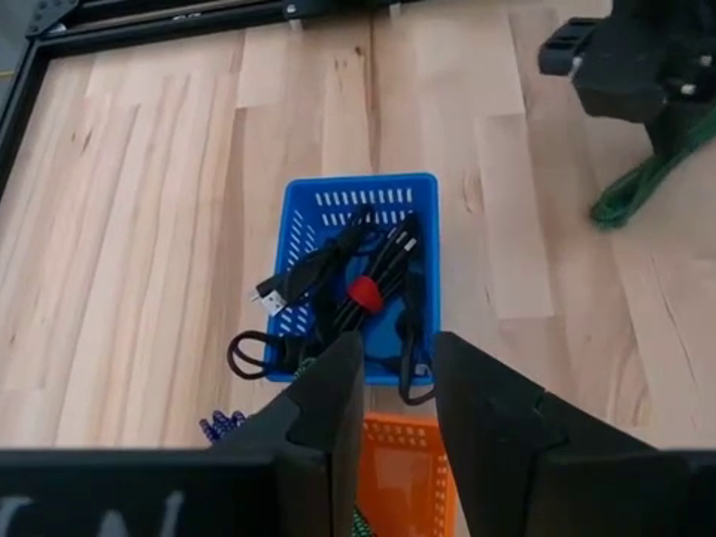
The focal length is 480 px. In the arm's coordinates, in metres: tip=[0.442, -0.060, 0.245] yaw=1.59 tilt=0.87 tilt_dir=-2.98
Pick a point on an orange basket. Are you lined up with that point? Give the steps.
Orange basket: pixel (404, 485)
Spot straight below the gripper: (435, 476)
Error right in the picture ≈ -0.020 m
Error up in the picture ≈ -0.005 m
Picture right, in the arm's axes = (cos(yaw), sin(yaw)) = (cos(1.59), sin(1.59)) = (-0.019, 1.000)
Picture up, in the arm's axes = (-sin(yaw), cos(yaw)) = (-1.000, -0.019)
Move = error right * picture right + error up * picture up = -0.020 * (-0.019, 1.000) + (-0.005) * (-1.000, -0.019) = (0.005, -0.020) m
Target = tip + move = (0.442, -0.060) + (0.005, -0.020) = (0.447, -0.080) m
Distance to move = sqrt(0.005^2 + (-0.020)^2) = 0.021 m
Lined up (within 0.02 m)? 0.021 >= 0.02, so no
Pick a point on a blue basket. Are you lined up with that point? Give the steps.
Blue basket: pixel (321, 200)
Spot straight below the gripper: (435, 476)
Error right in the picture ≈ -0.072 m
Error up in the picture ≈ 0.198 m
Picture right, in the arm's axes = (cos(yaw), sin(yaw)) = (cos(1.59), sin(1.59)) = (-0.019, 1.000)
Picture up, in the arm's axes = (-sin(yaw), cos(yaw)) = (-1.000, -0.019)
Move = error right * picture right + error up * picture up = -0.072 * (-0.019, 1.000) + 0.198 * (-1.000, -0.019) = (-0.197, -0.076) m
Target = tip + move = (0.442, -0.060) + (-0.197, -0.076) = (0.245, -0.136) m
Distance to move = sqrt((-0.197)^2 + (-0.076)^2) = 0.211 m
Lined up (within 0.02 m)? 0.211 >= 0.02, so no
